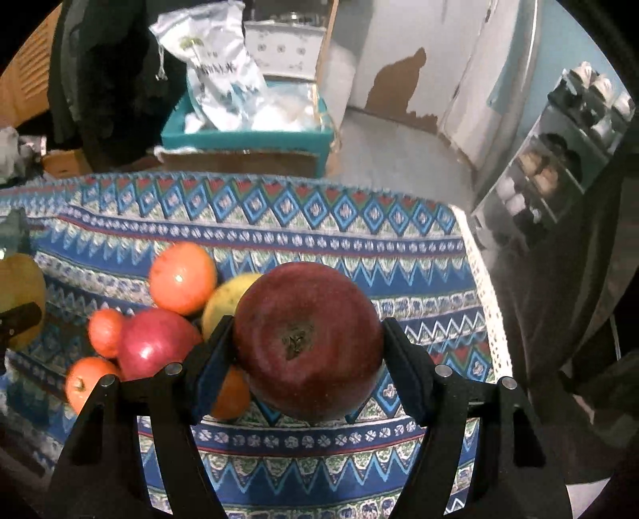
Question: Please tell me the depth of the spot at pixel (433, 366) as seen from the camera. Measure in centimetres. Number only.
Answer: 7.3

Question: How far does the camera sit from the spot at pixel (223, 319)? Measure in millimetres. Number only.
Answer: 105

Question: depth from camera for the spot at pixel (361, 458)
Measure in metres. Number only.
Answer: 0.159

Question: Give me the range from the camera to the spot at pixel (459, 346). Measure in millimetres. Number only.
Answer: 221

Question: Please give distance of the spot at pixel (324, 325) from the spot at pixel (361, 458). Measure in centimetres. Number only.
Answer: 17.2

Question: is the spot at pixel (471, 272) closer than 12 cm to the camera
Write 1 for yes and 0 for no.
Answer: 0

